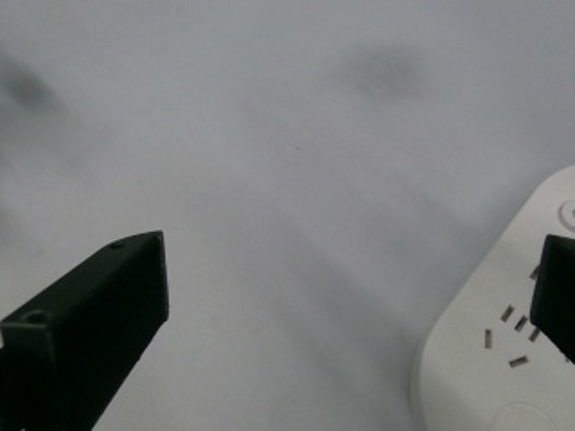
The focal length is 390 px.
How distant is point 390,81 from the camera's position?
0.266m

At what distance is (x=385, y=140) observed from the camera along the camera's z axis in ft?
0.804

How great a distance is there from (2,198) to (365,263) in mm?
249

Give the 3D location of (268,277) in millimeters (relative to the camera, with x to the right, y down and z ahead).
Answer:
(-10, 34, 217)

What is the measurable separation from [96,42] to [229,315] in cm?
27.1

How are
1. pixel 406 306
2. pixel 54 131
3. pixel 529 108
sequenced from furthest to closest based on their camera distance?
pixel 54 131 → pixel 529 108 → pixel 406 306

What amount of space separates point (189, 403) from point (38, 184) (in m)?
0.186

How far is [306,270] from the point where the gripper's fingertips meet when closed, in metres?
0.106

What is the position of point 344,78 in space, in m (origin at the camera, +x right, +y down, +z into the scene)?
(0.040, -0.097, 0.274)

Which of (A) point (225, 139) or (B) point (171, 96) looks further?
(B) point (171, 96)

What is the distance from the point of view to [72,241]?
0.821ft

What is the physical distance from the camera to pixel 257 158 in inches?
10.04

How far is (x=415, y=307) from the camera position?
0.642 ft

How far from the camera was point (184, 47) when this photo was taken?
0.317 m

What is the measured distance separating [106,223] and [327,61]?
0.188 metres

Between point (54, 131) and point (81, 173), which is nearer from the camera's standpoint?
point (81, 173)

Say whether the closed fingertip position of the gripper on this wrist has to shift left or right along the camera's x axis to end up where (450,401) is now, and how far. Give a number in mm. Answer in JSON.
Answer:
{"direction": "right", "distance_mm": 49}

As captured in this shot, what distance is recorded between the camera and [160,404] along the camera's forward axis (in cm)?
19.7

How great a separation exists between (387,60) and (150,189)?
187 millimetres

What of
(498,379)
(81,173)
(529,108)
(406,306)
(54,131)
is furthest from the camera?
(54,131)

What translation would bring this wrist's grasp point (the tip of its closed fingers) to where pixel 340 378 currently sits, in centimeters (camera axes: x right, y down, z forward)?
(1.1, 7.2, 7.6)

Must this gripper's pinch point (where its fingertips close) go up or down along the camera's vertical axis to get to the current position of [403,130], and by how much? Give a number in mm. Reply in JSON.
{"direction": "up", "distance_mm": 61}

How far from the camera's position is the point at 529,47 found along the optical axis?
0.854 ft

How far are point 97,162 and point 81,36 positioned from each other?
0.474 ft

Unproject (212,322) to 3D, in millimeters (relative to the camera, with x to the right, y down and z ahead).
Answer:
(-39, 57, 211)

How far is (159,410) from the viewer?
0.196m

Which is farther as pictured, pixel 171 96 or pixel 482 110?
pixel 171 96
